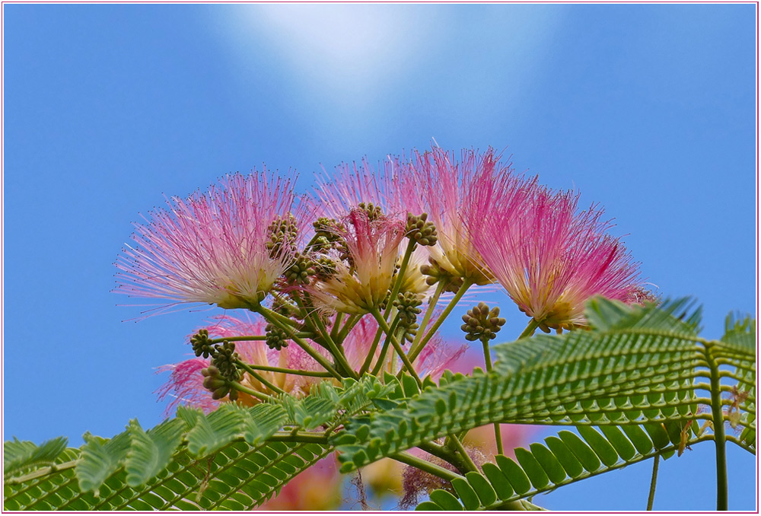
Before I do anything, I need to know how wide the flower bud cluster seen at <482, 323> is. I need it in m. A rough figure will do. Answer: Probably around 0.01 m.
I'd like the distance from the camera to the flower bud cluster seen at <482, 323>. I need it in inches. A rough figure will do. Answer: 13 in from the camera.
